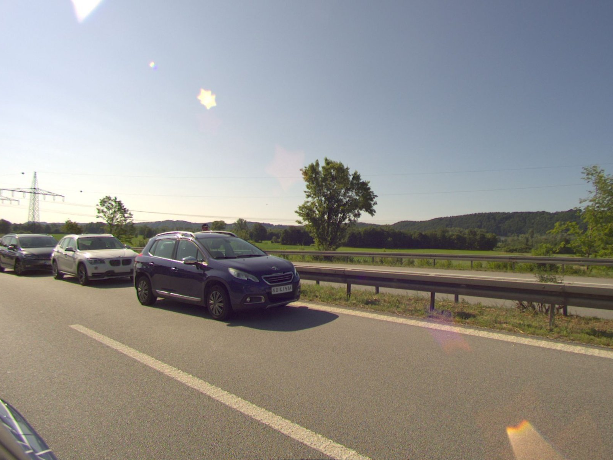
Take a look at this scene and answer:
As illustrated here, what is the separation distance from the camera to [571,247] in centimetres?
2059

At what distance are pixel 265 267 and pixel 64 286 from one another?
8485 mm

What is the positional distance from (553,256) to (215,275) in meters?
19.2

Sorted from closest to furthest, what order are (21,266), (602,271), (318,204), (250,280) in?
(250,280) < (21,266) < (602,271) < (318,204)

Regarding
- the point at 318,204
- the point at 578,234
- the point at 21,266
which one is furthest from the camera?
the point at 318,204

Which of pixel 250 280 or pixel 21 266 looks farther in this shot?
pixel 21 266

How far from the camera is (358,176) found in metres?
31.8

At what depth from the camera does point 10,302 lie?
9.00 metres

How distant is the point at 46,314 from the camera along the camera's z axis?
24.6 feet

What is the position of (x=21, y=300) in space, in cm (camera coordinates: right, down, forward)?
(-685, 165, 937)

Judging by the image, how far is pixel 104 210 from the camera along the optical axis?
6463 cm

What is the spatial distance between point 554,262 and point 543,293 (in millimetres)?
13367

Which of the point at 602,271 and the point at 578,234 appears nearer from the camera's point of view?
the point at 602,271

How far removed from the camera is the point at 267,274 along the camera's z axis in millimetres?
6653

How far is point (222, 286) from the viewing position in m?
6.62

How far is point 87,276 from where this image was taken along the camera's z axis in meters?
11.5

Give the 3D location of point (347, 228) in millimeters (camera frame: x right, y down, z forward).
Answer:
(3403, -117, 31710)

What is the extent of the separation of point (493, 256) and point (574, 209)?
19.4 feet

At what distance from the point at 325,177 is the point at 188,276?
24665mm

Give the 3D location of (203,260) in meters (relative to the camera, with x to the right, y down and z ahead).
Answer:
(-1.85, 0.53, 6.92)

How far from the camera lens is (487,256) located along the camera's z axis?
61.3 ft

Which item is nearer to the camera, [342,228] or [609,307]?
[609,307]

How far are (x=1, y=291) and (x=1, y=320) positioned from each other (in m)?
5.08
